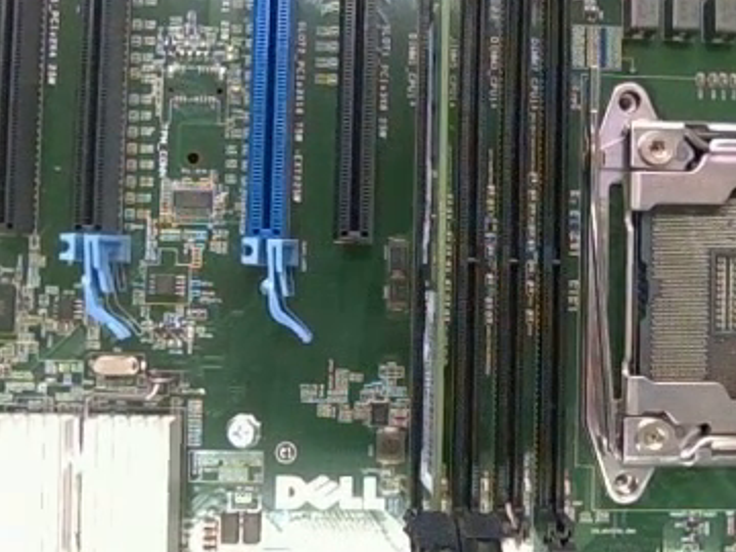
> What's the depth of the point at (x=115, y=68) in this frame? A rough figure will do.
20cm
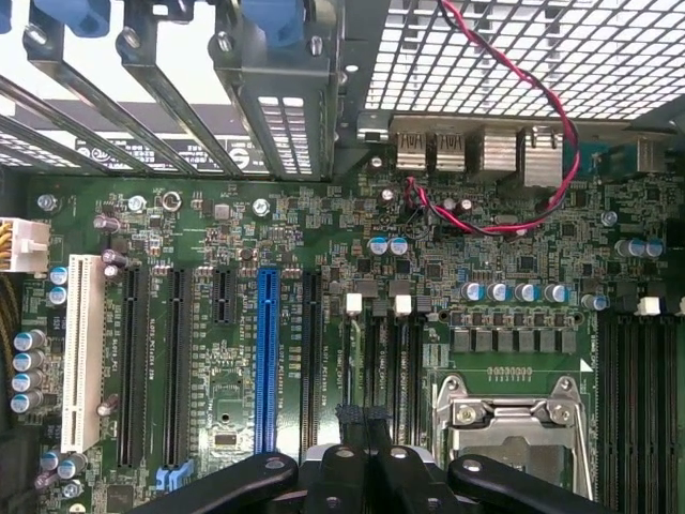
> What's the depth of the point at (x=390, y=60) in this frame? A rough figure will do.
13cm
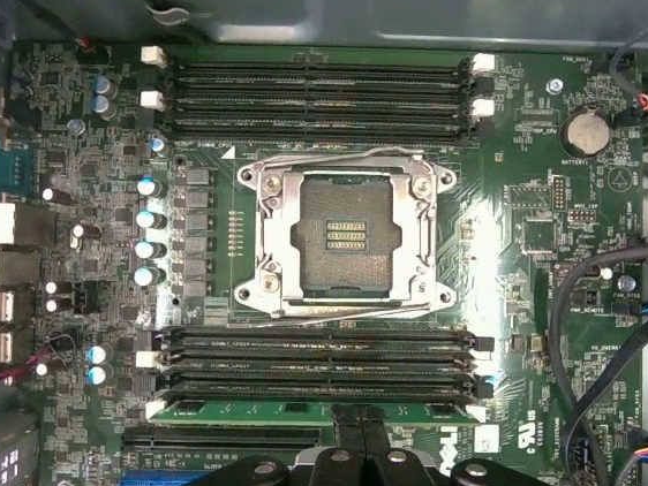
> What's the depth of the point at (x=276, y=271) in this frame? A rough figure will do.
21cm
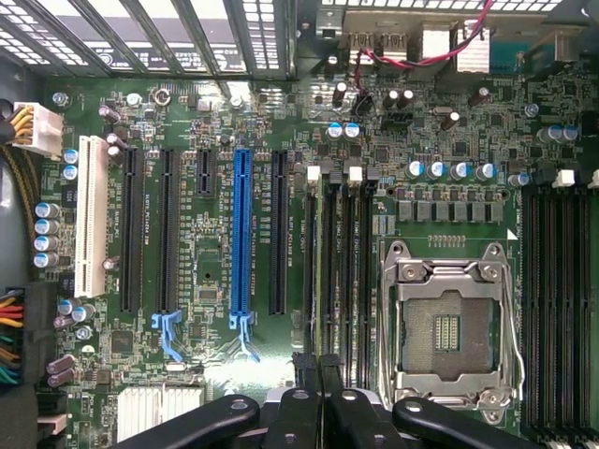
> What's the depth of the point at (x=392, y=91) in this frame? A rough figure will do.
20cm
